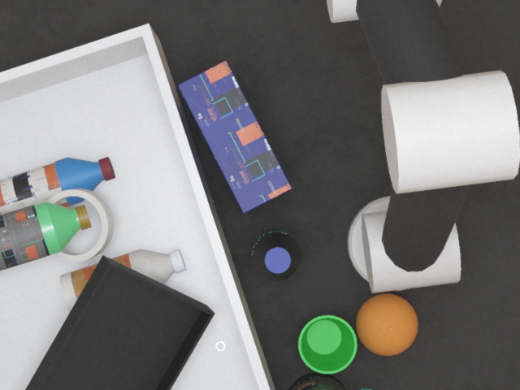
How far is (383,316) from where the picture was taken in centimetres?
160.6

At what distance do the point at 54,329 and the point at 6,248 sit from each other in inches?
7.54

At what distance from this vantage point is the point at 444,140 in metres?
1.043

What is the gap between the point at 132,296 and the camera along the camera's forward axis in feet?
5.078

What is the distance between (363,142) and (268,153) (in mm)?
265

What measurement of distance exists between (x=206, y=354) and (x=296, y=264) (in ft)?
0.747

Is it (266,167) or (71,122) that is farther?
(71,122)

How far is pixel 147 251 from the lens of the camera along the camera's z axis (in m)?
1.637

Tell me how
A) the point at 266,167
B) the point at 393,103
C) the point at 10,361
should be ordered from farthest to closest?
1. the point at 10,361
2. the point at 266,167
3. the point at 393,103

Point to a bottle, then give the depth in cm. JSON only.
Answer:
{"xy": [53, 182], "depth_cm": 161.4}

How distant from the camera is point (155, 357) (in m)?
1.585

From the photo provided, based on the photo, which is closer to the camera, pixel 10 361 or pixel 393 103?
pixel 393 103

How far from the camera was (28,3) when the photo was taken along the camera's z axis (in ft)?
5.511

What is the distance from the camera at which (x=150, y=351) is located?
158.0 centimetres

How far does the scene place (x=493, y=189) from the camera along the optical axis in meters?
1.679

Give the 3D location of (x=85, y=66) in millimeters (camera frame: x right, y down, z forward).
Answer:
(-223, -165, 1601)

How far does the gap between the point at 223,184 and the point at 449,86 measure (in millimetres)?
657

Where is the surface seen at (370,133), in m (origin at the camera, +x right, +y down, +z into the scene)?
(0.149, -0.082, 1.679)
